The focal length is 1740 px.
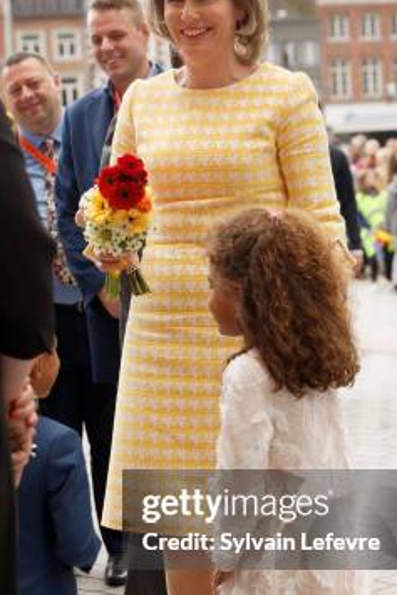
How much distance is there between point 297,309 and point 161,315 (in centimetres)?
89

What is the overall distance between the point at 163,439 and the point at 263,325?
90 centimetres

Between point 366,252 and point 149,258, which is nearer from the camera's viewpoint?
point 149,258

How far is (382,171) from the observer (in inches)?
1078

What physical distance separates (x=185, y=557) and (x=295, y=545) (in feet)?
2.49

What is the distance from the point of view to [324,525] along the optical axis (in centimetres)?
357

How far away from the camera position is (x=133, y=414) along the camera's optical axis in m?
4.35

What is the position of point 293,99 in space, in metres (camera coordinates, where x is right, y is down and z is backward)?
(0.23, -0.48, -4.22)

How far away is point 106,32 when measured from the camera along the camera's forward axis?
6038 millimetres

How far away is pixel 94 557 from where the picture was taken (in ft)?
11.5

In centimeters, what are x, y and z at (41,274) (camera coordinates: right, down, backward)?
(-24, -4, -267)

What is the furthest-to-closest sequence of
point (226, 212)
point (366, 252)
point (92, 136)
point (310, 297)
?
point (366, 252) > point (92, 136) > point (226, 212) > point (310, 297)

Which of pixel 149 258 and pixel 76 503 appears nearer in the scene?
pixel 76 503

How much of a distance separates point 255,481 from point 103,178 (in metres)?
1.15

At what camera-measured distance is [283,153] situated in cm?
421

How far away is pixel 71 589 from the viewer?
3.55 metres

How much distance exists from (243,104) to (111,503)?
1045mm

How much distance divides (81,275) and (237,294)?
2419 millimetres

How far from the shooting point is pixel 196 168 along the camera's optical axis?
13.9 feet

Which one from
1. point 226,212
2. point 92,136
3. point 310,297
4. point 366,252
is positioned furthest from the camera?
point 366,252

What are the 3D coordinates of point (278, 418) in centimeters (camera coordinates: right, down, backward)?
(16, 24, -350)

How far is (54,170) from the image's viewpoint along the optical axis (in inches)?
271

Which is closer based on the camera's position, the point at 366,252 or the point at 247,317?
the point at 247,317
